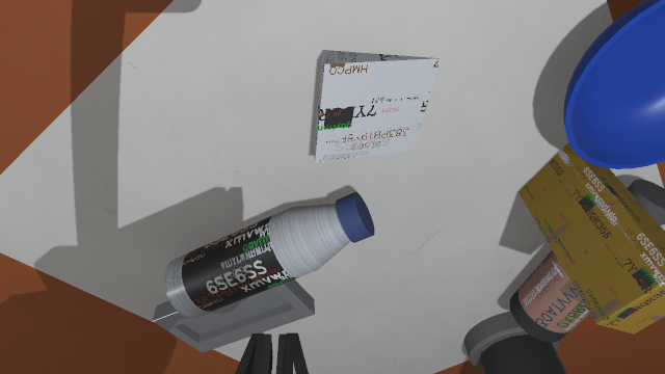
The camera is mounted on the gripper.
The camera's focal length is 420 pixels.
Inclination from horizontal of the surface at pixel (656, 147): 65°
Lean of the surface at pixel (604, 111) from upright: 61°
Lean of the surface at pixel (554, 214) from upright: 0°
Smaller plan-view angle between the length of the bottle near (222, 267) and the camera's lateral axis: 28°
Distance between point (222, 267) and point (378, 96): 0.15 m
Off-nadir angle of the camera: 42°
